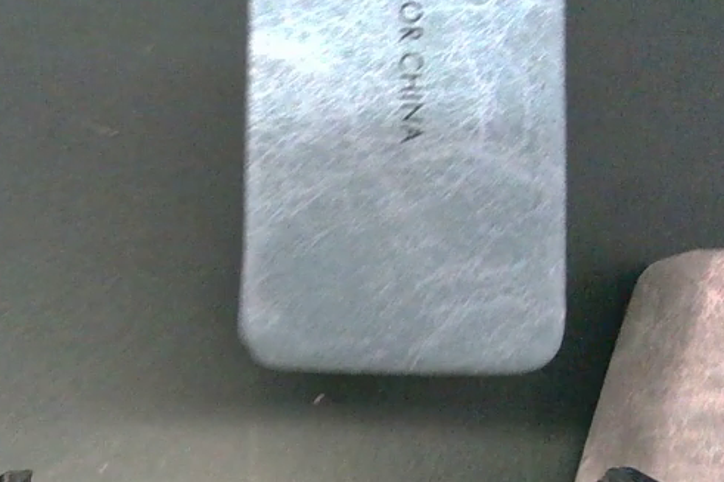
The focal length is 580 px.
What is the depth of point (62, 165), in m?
0.153
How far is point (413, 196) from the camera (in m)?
0.114
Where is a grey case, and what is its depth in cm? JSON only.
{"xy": [404, 254], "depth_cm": 11.4}
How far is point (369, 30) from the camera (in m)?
0.116
